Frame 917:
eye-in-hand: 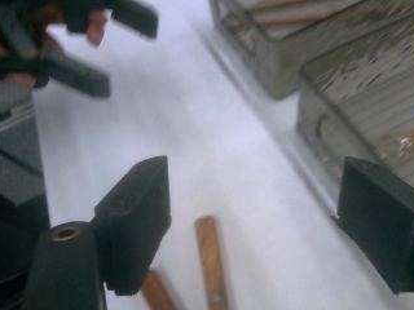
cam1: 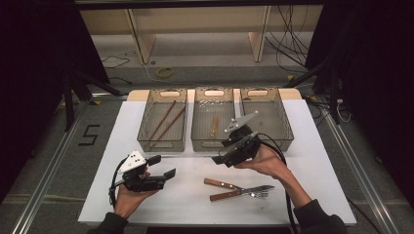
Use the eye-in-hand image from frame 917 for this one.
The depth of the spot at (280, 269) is 0.208 m.
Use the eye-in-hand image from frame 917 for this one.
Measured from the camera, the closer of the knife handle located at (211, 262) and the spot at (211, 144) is the knife handle located at (211, 262).
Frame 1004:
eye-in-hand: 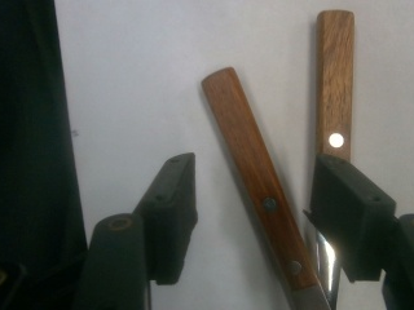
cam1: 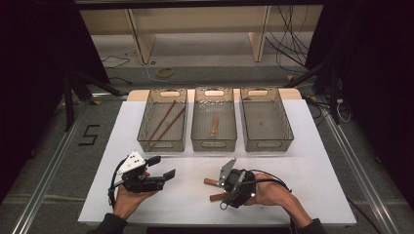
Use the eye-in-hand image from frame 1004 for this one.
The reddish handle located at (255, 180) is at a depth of 0.116 m.
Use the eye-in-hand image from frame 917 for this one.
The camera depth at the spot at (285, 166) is 0.246 m.
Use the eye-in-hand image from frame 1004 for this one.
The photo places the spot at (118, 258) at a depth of 0.057 m.
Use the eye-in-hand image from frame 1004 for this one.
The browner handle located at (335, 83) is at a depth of 0.119 m.
